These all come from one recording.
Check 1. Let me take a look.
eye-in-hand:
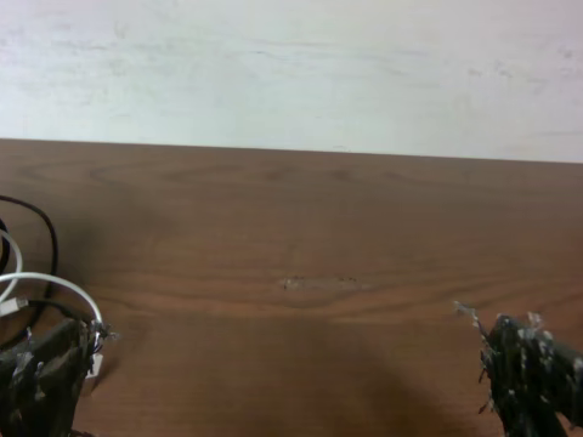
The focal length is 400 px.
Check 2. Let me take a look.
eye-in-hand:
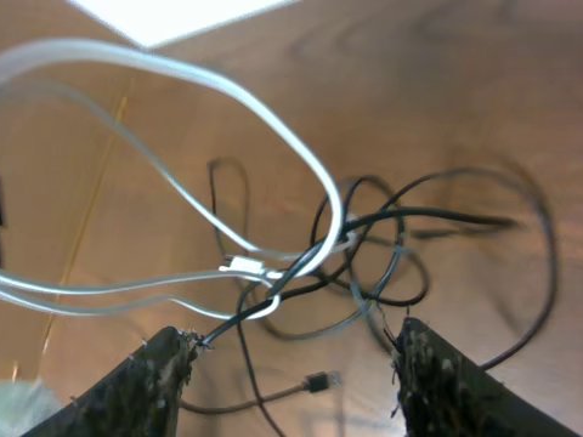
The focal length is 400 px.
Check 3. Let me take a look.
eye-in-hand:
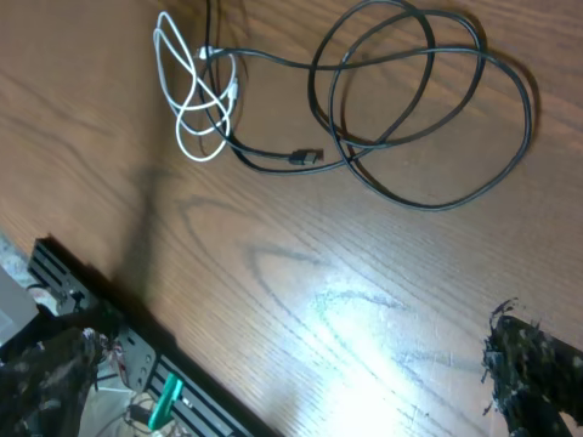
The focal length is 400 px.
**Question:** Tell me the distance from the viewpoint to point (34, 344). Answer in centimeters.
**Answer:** 39

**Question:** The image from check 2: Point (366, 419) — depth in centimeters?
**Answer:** 39

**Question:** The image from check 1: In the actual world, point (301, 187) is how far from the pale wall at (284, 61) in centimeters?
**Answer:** 18

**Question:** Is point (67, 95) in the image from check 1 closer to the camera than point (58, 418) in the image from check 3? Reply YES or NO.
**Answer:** NO

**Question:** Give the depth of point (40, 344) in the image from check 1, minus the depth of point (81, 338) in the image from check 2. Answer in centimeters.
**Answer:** -69

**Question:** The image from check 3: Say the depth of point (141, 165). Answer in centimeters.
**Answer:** 52

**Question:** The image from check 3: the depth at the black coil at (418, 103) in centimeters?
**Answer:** 36

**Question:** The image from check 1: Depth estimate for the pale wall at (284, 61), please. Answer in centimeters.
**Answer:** 55

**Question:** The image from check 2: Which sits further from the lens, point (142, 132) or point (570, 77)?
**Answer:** point (142, 132)

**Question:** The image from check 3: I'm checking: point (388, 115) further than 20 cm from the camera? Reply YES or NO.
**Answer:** YES

